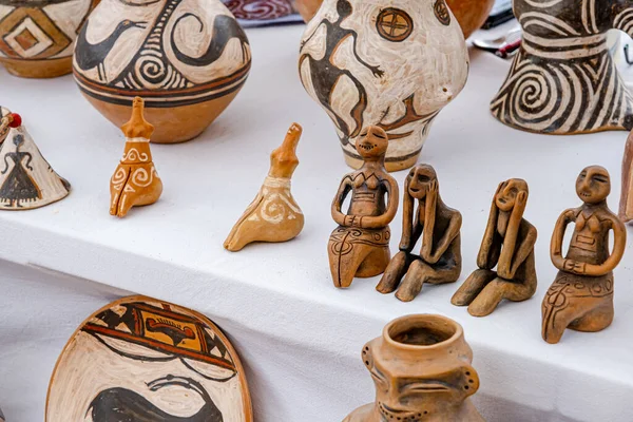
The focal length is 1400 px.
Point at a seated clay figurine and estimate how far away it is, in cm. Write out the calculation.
Position in the image: (584, 261)
Edge pixels: (557, 341), (601, 168)
Apparent size = sqrt((601 - 557)^2 + (341 - 168)^2) = 179 px
True size ≈ 11.7 cm
Distance from the camera = focal length * true size / apparent size = 1400 * 11.7 / 179 = 91.5 cm
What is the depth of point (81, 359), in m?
1.145
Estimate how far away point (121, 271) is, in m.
1.063
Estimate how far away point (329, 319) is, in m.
0.985
